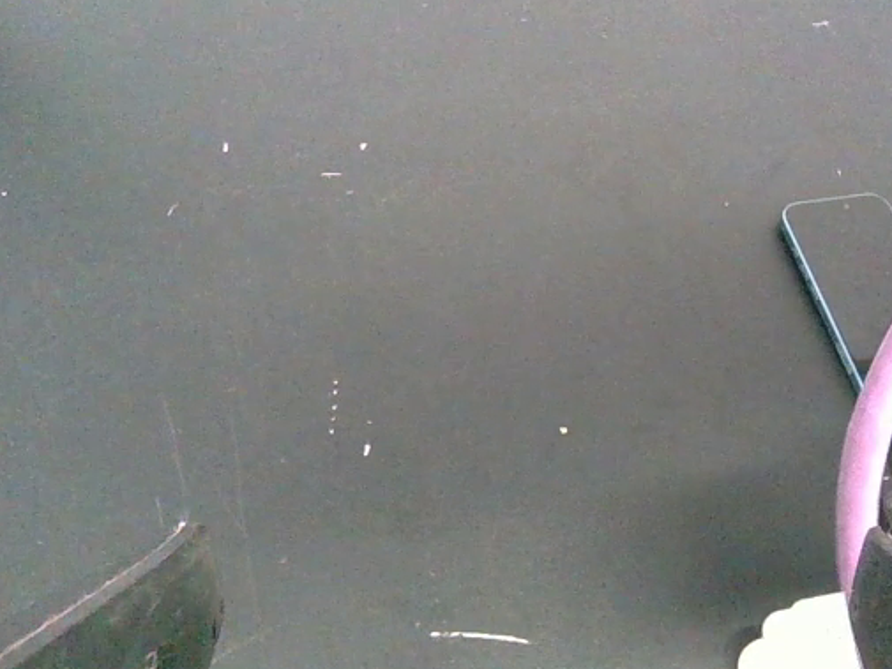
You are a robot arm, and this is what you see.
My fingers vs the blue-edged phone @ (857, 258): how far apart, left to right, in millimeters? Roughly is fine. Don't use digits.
Right: one hundred eighty-eight millimetres.

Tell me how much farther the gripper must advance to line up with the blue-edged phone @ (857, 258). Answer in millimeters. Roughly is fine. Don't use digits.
Three hundred twenty millimetres.

